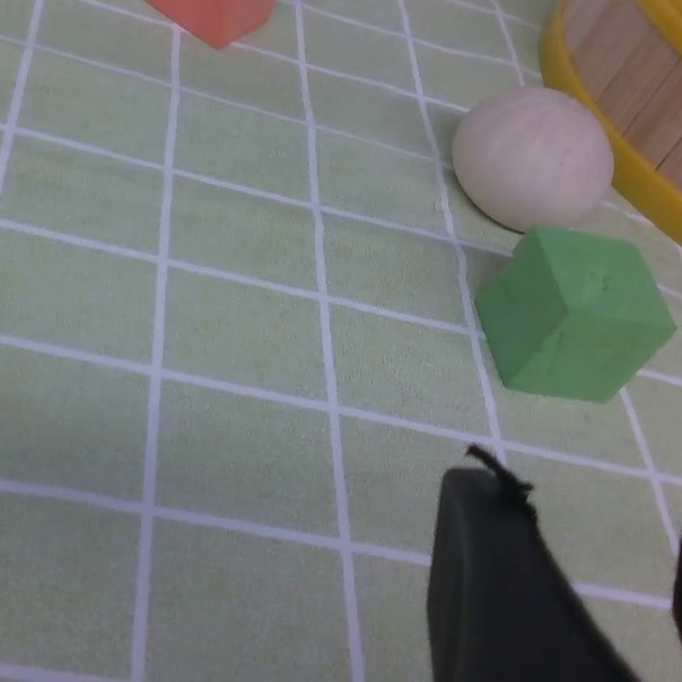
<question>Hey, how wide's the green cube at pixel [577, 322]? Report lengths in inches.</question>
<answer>~2.2 inches</answer>
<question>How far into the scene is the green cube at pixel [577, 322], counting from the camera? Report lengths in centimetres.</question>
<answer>~27.6 centimetres</answer>
